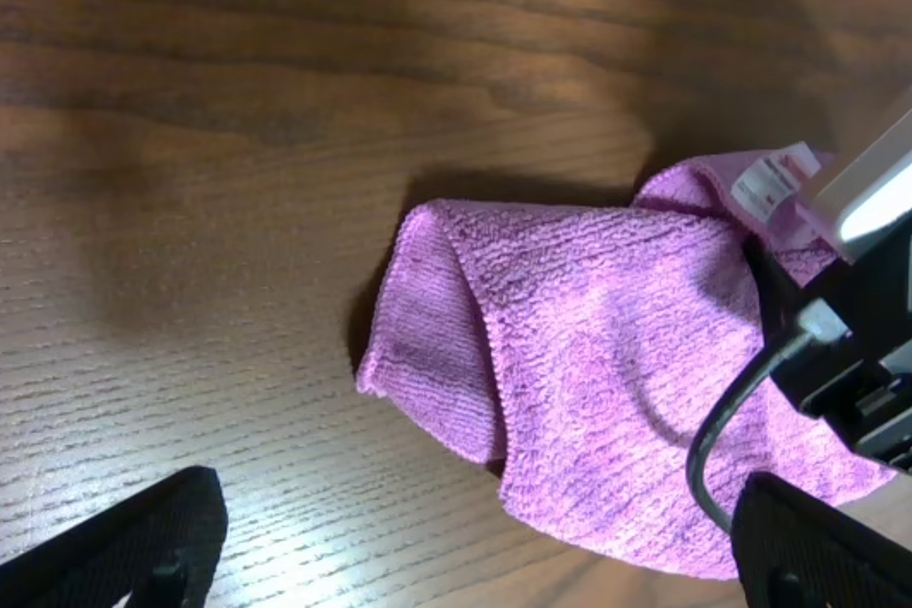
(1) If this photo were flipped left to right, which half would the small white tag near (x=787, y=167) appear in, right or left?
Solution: left
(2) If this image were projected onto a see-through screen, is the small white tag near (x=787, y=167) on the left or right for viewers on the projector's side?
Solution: right
